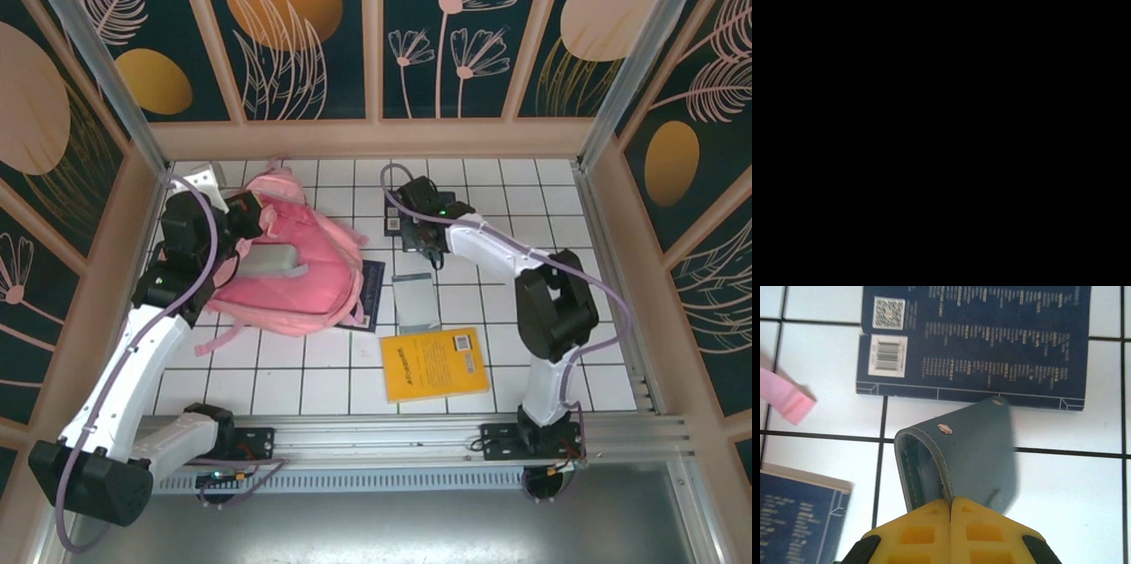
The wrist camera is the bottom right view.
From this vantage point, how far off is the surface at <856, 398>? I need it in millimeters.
193 millimeters
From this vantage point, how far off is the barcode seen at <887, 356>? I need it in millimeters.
184 millimeters
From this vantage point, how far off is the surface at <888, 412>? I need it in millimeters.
191 millimeters
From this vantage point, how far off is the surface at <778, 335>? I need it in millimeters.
199 millimeters
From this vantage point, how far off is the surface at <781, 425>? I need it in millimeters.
191 millimeters
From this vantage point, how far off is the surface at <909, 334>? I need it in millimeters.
184 millimeters
